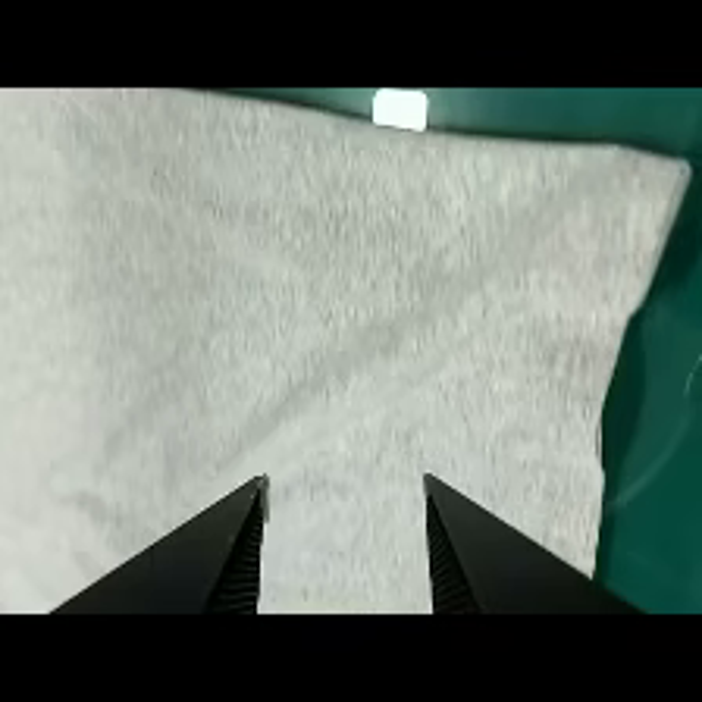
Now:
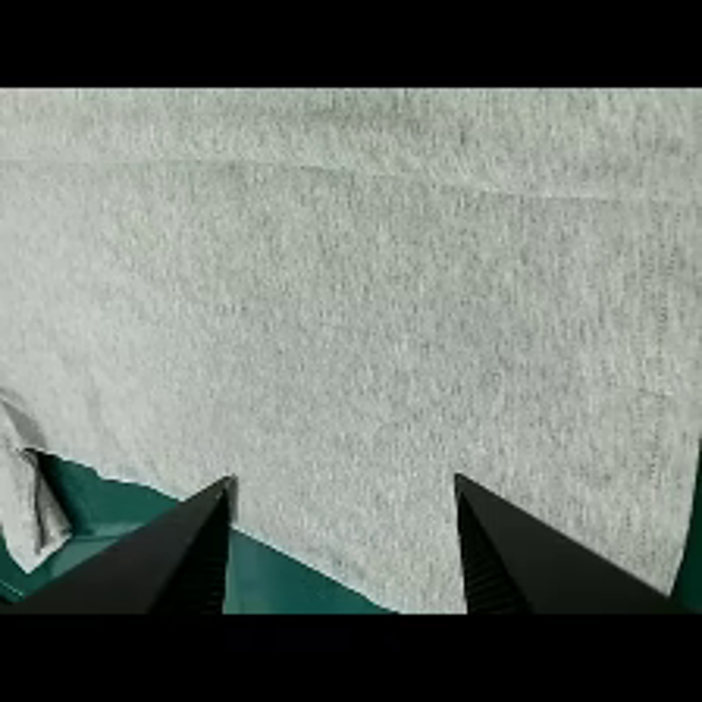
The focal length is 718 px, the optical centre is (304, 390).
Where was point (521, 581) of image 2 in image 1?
on the gripper
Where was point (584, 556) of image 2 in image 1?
on the gripper
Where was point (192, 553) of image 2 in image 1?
on the gripper
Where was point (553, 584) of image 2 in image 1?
on the gripper
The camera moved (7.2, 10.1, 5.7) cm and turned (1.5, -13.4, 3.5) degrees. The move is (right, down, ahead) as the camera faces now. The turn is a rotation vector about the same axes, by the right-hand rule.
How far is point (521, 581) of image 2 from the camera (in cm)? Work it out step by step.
In image 1: it moves with the camera, so can't triangulate
Estimated depth ≈ 11.9 cm
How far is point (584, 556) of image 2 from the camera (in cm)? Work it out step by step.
In image 1: it moves with the camera, so can't triangulate
Estimated depth ≈ 12.1 cm
